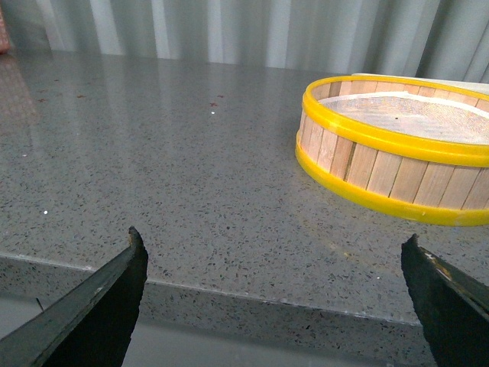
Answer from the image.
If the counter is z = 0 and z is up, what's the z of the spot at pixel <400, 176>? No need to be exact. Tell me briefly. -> Measured up from the counter, the spot at pixel <400, 176> is at 3 cm.
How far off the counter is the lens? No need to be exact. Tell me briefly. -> The camera is 14 cm above the counter.
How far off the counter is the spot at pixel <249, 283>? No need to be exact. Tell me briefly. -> Relative to the counter, the height of the spot at pixel <249, 283> is 0 cm.
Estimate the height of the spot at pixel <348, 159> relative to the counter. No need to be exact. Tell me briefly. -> The spot at pixel <348, 159> is 3 cm above the counter.
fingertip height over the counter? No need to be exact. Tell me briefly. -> To bring its tips level with the counter, the hand must descend 7 cm.
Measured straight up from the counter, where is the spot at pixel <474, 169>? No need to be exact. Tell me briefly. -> The spot at pixel <474, 169> is 5 cm above the counter.
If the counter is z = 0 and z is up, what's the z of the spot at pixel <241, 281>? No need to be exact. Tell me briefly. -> The spot at pixel <241, 281> is 0 cm above the counter.
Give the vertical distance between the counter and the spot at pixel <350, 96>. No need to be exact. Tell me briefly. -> Measured up from the counter, the spot at pixel <350, 96> is at 4 cm.
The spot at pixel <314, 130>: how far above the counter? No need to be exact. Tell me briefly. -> Measured up from the counter, the spot at pixel <314, 130> is at 4 cm.
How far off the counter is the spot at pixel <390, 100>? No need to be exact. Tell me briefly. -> The spot at pixel <390, 100> is 4 cm above the counter.
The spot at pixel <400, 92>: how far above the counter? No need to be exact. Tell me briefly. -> The spot at pixel <400, 92> is 5 cm above the counter.
